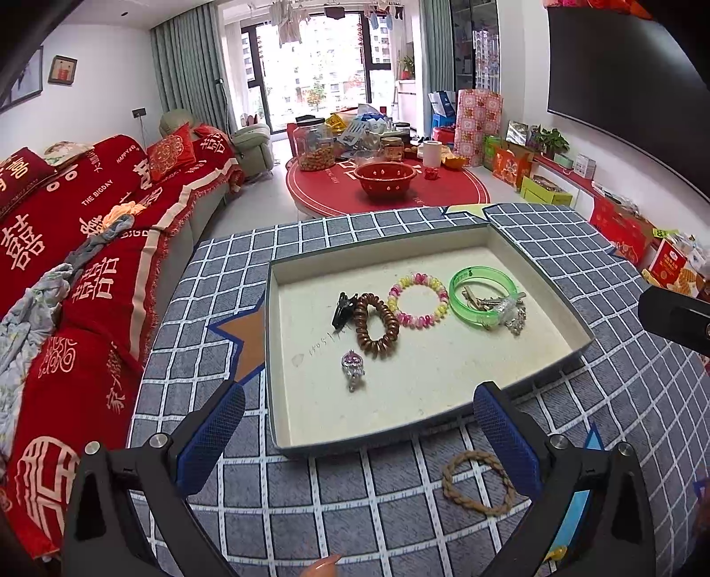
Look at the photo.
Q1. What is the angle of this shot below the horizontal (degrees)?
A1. 42°

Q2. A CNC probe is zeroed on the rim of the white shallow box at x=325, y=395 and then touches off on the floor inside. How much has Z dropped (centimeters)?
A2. 3 cm

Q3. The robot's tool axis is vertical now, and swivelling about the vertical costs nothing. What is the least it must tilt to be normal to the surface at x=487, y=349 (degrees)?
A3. 1°

